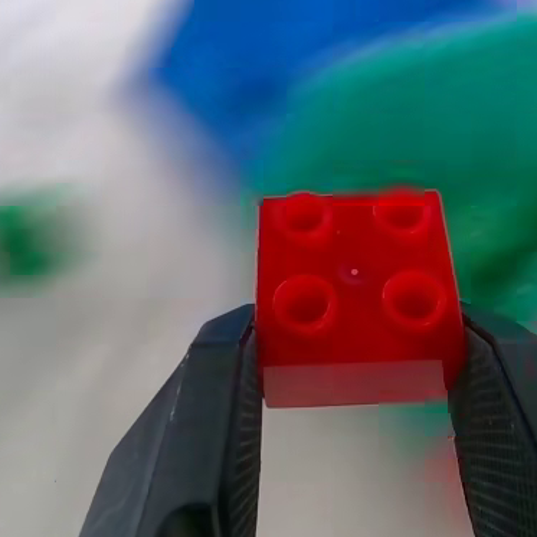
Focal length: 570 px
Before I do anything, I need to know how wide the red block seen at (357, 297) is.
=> 3.1 cm
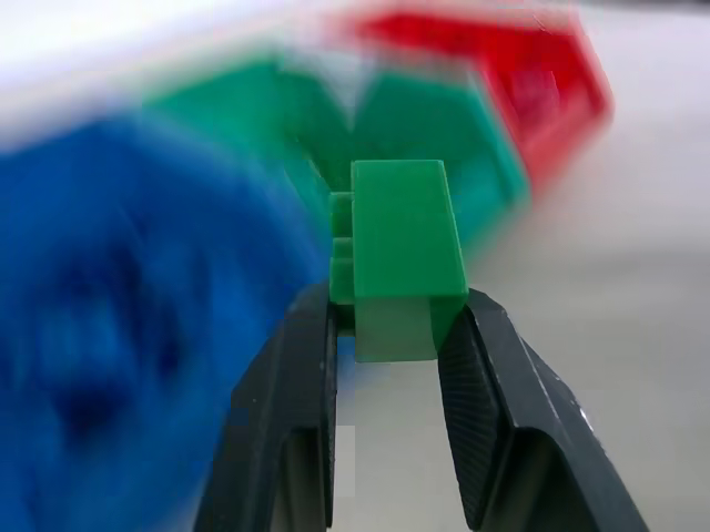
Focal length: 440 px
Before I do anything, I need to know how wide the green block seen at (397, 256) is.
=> 2.5 cm
